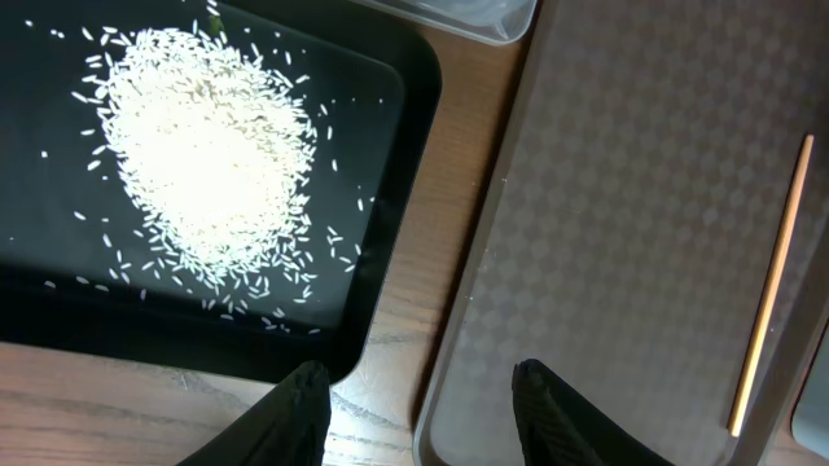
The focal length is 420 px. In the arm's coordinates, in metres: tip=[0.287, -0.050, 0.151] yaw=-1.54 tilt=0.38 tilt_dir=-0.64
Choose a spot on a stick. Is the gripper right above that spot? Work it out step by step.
Stick: pixel (793, 201)
Going straight down, the gripper lands at: (350, 248)
Gap right in the picture ≈ 0.331 m
Gap up in the picture ≈ 0.027 m
Picture right, in the arm's axes = (cos(yaw), sin(yaw)) = (cos(-1.54), sin(-1.54)) = (0.031, -1.000)
Picture up, in the arm's axes = (-sin(yaw), cos(yaw)) = (1.000, 0.031)
Move = gap right × picture right + gap up × picture up = 0.331 × (0.031, -1.000) + 0.027 × (1.000, 0.031) = (0.037, -0.330) m
New position = tip + move = (0.287, -0.050) + (0.037, -0.330) = (0.324, -0.380) m
Length of the move = √(0.037² + (-0.330)²) = 0.332 m
Lined up (within 0.02 m)? 0.332 ≥ 0.02, so no
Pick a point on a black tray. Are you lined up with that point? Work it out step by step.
Black tray: pixel (369, 62)
Going straight down, the gripper lands at: (350, 248)
Gap right in the picture ≈ 0.011 m
Gap up in the picture ≈ 0.104 m
Picture right, in the arm's axes = (cos(yaw), sin(yaw)) = (cos(-1.54), sin(-1.54)) = (0.031, -1.000)
Picture up, in the arm's axes = (-sin(yaw), cos(yaw)) = (1.000, 0.031)
Move = gap right × picture right + gap up × picture up = 0.011 × (0.031, -1.000) + 0.104 × (1.000, 0.031) = (0.104, -0.008) m
New position = tip + move = (0.287, -0.050) + (0.104, -0.008) = (0.391, -0.058) m
Length of the move = √(0.104² + (-0.008)²) = 0.104 m
Lined up (within 0.02 m)? 0.104 ≥ 0.02, so no
